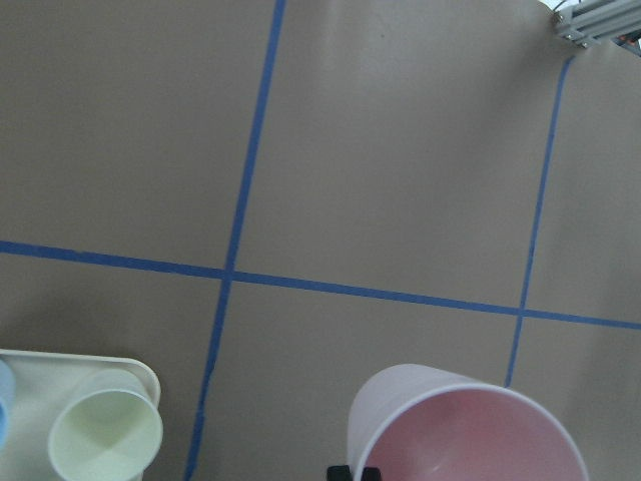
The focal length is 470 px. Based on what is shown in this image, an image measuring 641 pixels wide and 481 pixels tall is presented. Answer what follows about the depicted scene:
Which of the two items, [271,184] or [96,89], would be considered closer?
[96,89]

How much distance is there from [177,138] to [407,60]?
0.886 feet

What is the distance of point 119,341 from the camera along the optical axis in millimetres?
422

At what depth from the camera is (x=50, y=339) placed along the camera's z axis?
0.40 m

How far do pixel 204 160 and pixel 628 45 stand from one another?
27.91 inches

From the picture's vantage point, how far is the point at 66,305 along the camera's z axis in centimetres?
40.3

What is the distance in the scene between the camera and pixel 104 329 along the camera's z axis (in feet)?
1.36

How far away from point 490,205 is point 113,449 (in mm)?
485

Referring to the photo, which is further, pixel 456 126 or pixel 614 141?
pixel 614 141

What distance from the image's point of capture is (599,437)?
27.70 inches

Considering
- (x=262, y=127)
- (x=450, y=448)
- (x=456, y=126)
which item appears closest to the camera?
(x=450, y=448)

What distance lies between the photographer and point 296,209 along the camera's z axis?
48.3 cm

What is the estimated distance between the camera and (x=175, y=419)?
1.466ft

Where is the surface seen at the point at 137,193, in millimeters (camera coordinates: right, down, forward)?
(-165, -44, 420)

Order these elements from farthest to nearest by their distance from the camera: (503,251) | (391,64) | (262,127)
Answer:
(503,251) → (391,64) → (262,127)

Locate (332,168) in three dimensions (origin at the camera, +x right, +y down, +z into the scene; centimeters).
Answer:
(1.2, -7.9, 49.6)

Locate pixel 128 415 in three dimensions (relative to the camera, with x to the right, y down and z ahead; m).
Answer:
(-0.163, 0.146, 0.394)

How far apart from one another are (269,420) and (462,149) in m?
0.38

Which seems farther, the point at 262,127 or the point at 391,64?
the point at 391,64

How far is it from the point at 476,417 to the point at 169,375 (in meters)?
0.30

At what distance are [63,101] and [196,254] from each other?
6.74 inches

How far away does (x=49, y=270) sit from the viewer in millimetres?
396

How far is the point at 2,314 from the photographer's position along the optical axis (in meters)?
0.38
